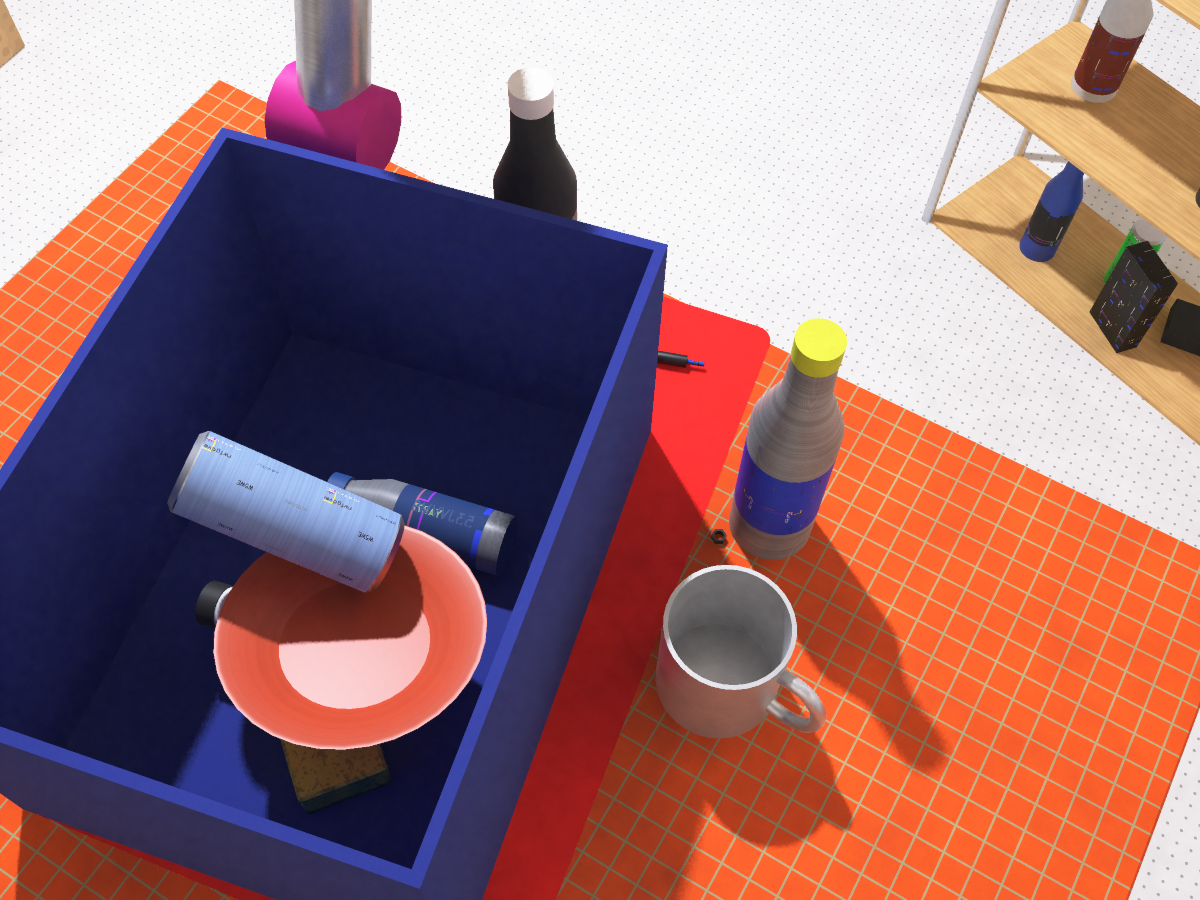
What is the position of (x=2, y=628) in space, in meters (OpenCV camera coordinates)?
(-0.341, 0.102, 0.735)

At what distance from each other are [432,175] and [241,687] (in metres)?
1.596

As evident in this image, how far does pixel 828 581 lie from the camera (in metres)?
0.916

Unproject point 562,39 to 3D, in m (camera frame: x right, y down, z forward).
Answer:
(-0.070, -0.764, 2.400)

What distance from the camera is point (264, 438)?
3.169ft

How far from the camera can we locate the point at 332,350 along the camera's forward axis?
1.007 m

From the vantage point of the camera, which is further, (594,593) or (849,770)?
(594,593)

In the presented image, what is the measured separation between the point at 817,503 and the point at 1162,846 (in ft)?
3.593

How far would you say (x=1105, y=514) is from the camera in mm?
946

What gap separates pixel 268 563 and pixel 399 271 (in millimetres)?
222

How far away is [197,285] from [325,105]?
14.4cm

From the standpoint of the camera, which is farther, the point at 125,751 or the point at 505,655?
the point at 125,751

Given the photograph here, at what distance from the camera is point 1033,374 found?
203.5 centimetres

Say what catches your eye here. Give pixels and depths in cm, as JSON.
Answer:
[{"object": "plate", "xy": [350, 646], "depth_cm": 79.3}, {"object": "plug", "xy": [676, 359], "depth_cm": 99.9}]

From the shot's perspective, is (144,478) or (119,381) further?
(144,478)

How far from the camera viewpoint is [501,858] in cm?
81.6

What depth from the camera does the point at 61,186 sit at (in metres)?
2.204

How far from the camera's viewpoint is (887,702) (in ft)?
2.860
